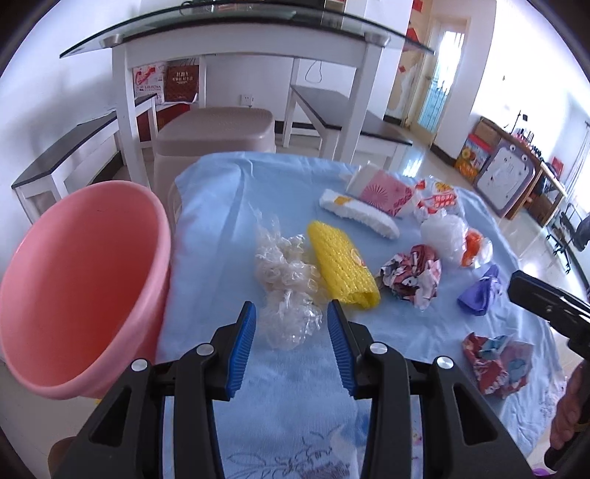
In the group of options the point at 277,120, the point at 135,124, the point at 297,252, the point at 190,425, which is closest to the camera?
the point at 190,425

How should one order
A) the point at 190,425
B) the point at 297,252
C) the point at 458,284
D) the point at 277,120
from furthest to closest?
1. the point at 277,120
2. the point at 458,284
3. the point at 297,252
4. the point at 190,425

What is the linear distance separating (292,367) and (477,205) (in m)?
0.435

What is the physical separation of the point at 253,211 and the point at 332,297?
13.2 centimetres

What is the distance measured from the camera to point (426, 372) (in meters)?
0.067

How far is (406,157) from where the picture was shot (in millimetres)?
1887

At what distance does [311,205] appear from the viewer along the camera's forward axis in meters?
0.253

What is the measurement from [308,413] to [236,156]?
0.288m

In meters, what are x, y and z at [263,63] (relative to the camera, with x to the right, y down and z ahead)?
(-0.218, -1.317, 1.192)

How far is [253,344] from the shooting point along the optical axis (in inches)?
5.72

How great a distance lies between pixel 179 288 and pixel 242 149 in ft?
1.148

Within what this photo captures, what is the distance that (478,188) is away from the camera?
1729 millimetres

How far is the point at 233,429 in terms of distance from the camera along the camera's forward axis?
101 millimetres

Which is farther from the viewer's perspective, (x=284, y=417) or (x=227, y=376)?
(x=284, y=417)

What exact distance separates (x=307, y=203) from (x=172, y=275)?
16.2 centimetres

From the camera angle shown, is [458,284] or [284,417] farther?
[458,284]

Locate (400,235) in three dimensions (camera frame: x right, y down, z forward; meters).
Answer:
(0.125, -0.017, 0.248)

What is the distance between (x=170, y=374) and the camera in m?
0.067

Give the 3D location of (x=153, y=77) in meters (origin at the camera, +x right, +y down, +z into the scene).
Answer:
(-0.934, -1.146, 0.963)

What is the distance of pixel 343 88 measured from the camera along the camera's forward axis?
4.400 ft

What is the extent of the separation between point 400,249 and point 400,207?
0.063 meters

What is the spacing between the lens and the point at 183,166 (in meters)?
0.421

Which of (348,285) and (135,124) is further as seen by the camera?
(135,124)
